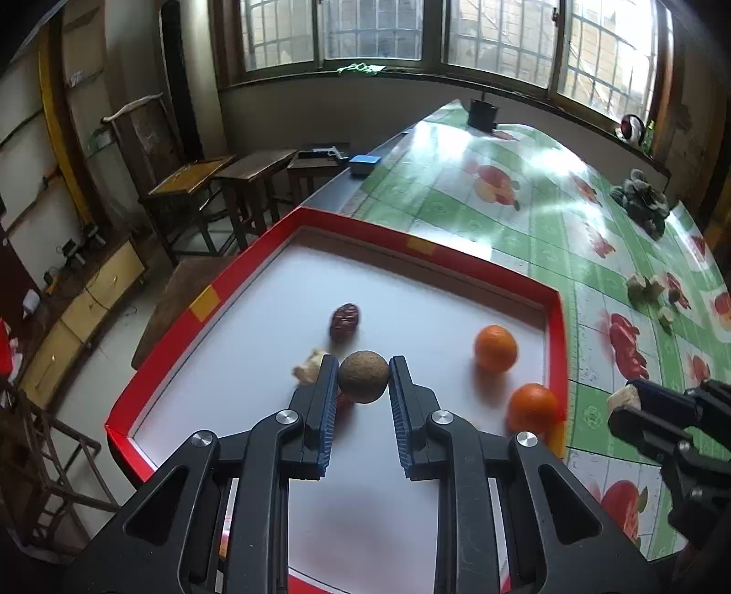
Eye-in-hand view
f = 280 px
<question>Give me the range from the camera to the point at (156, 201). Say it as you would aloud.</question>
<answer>Forty-two inches.</answer>
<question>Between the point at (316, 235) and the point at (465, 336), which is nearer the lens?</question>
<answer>The point at (465, 336).</answer>
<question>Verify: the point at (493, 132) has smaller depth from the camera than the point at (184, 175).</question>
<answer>Yep.</answer>
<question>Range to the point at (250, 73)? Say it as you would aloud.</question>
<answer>Fifty-two inches.</answer>
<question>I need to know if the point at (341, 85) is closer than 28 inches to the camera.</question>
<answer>Nope.</answer>
